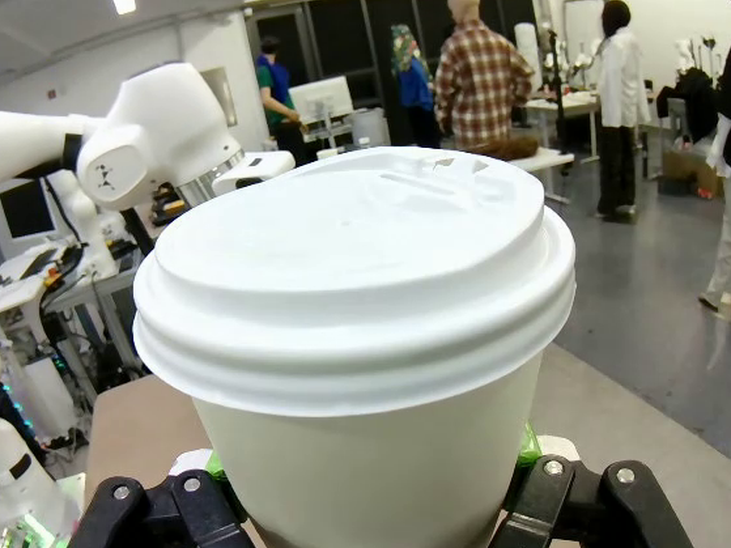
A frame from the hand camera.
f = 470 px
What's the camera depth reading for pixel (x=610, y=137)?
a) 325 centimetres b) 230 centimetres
a) 325 centimetres
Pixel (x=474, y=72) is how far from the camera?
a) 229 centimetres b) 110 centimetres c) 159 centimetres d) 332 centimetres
a) 229 centimetres
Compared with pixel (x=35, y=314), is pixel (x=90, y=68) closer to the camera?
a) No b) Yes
a) No
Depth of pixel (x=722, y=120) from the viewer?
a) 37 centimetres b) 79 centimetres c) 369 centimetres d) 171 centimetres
d) 171 centimetres
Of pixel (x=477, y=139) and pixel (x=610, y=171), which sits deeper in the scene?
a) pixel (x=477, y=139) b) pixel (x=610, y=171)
b) pixel (x=610, y=171)
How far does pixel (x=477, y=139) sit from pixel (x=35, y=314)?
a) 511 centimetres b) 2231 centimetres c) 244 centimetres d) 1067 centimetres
c) 244 centimetres
